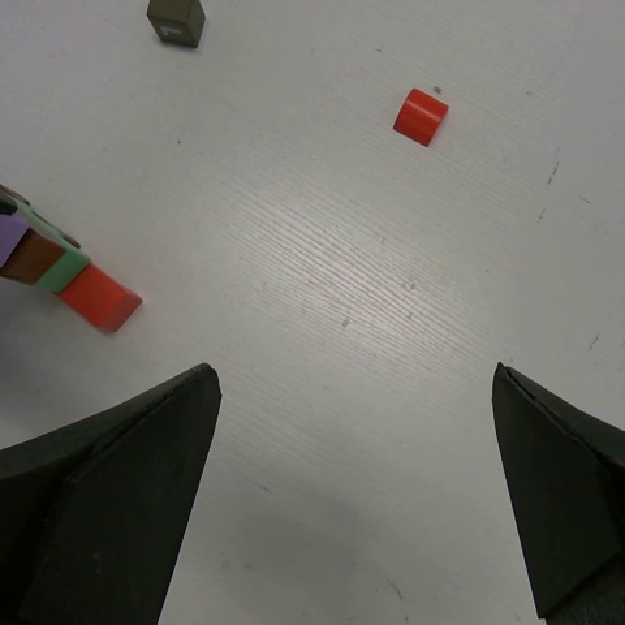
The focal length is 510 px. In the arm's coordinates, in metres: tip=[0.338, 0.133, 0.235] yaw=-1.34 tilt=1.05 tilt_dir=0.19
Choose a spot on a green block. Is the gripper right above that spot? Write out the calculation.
Green block: at (70, 270)
Spot straight below the gripper: (345, 392)
Gap right in the image: about -0.177 m
Gap up in the image: about 0.076 m
Image right, in the arm's axes = (cos(yaw), sin(yaw)) = (cos(-1.34), sin(-1.34)) = (0.229, -0.973)
Image up, in the arm's axes = (-sin(yaw), cos(yaw)) = (0.973, 0.229)
Move = gap right * image right + gap up * image up = -0.177 * (0.229, -0.973) + 0.076 * (0.973, 0.229) = (0.033, 0.190) m
Target = tip + move = (0.338, 0.133) + (0.033, 0.190) = (0.371, 0.323) m
Length of the move = sqrt(0.033^2 + 0.190^2) = 0.193 m
Lined up (within 0.02 m)? 0.193 >= 0.02, so no
